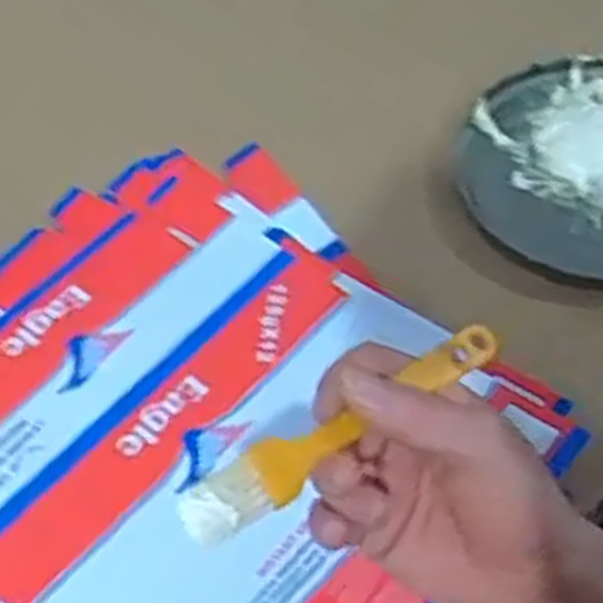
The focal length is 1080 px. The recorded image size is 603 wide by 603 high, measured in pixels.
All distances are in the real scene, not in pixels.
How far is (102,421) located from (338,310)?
0.139 m

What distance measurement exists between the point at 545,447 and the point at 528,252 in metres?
0.144

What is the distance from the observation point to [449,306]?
0.628 metres

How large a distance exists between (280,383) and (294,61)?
1.735ft

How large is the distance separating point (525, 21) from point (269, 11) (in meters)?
0.237

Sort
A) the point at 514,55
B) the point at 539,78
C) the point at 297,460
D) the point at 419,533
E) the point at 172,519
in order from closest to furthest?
1. the point at 297,460
2. the point at 419,533
3. the point at 172,519
4. the point at 539,78
5. the point at 514,55

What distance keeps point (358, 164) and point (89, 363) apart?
1.886 ft

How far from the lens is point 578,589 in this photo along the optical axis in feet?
1.267

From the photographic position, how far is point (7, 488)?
54.0 cm

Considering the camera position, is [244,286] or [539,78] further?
[539,78]

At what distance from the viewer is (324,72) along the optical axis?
3.360ft

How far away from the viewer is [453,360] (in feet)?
1.339

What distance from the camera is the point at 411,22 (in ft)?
3.050

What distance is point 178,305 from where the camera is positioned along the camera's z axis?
1.951 ft

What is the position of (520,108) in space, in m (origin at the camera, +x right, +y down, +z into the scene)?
(0.137, -0.120, 0.675)

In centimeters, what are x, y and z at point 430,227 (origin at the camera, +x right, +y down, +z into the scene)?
(7.7, -4.4, 64.9)

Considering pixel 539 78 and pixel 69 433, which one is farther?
pixel 539 78

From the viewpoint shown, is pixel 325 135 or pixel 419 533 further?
pixel 325 135

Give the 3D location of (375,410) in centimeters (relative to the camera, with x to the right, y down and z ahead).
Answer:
(2.5, 3.7, 36.8)

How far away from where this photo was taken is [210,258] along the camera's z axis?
0.615 meters

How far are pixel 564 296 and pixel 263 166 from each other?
196 millimetres

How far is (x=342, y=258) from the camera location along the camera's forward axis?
626 millimetres

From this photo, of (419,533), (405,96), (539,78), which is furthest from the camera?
(405,96)
